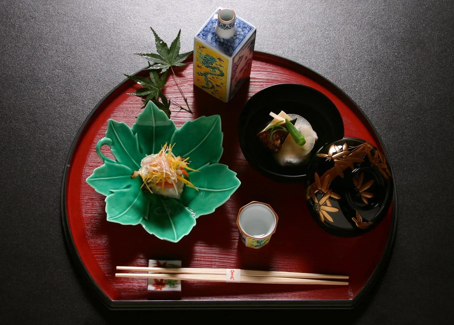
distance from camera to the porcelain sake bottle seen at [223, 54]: 63.1cm
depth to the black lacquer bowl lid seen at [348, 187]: 60.2cm
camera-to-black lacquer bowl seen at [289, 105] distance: 69.2cm
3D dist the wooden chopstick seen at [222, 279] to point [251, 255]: 4.1cm
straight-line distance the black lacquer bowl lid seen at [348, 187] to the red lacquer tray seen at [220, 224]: 14.6cm
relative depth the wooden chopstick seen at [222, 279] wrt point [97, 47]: -19.7cm
